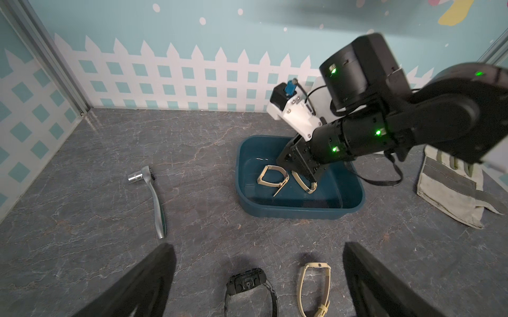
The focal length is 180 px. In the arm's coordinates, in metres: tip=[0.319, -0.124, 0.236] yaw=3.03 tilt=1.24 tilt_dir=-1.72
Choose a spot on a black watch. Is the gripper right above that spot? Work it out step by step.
Black watch: at (242, 282)
Going straight down, the gripper lands at: (239, 305)
Offset right in the picture ≈ 0.001 m
Offset up in the picture ≈ 0.019 m
Picture right, in the arm's axes = (cos(yaw), sin(yaw)) = (cos(3.03), sin(3.03)) = (-0.994, 0.111)
Picture up, in the arm's axes = (-sin(yaw), cos(yaw)) = (-0.111, -0.994)
Move = offset right × picture right + offset up × picture up = 0.001 × (-0.994, 0.111) + 0.019 × (-0.111, -0.994) = (-0.003, -0.019) m
Target = tip + move = (0.319, -0.124) + (-0.003, -0.019) = (0.316, -0.143) m
Length of the move = √((-0.003)² + (-0.019)²) = 0.019 m
Lined up (within 0.02 m)? 0.019 < 0.02, so yes
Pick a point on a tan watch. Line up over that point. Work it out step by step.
Tan watch: at (316, 265)
Going straight down, the gripper lands at: (239, 305)
Offset right in the picture ≈ 0.116 m
Offset up in the picture ≈ 0.044 m
Picture right, in the arm's axes = (cos(yaw), sin(yaw)) = (cos(3.03), sin(3.03)) = (-0.994, 0.111)
Picture up, in the arm's axes = (-sin(yaw), cos(yaw)) = (-0.111, -0.994)
Move = offset right × picture right + offset up × picture up = 0.116 × (-0.994, 0.111) + 0.044 × (-0.111, -0.994) = (-0.120, -0.031) m
Target = tip + move = (0.319, -0.124) + (-0.120, -0.031) = (0.199, -0.155) m
Length of the move = √((-0.120)² + (-0.031)²) = 0.124 m
Lined up before moving (within 0.02 m)? 0.124 ≥ 0.02, so no
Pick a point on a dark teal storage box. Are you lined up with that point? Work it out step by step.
Dark teal storage box: at (337, 198)
Going straight down, the gripper lands at: (239, 305)
Offset right in the picture ≈ 0.205 m
Offset up in the picture ≈ 0.176 m
Picture right, in the arm's axes = (cos(yaw), sin(yaw)) = (cos(3.03), sin(3.03)) = (-0.994, 0.111)
Picture up, in the arm's axes = (-sin(yaw), cos(yaw)) = (-0.111, -0.994)
Move = offset right × picture right + offset up × picture up = 0.205 × (-0.994, 0.111) + 0.176 × (-0.111, -0.994) = (-0.223, -0.152) m
Target = tip + move = (0.319, -0.124) + (-0.223, -0.152) = (0.096, -0.276) m
Length of the move = √((-0.223)² + (-0.152)²) = 0.270 m
Lined up (within 0.02 m)? 0.270 ≥ 0.02, so no
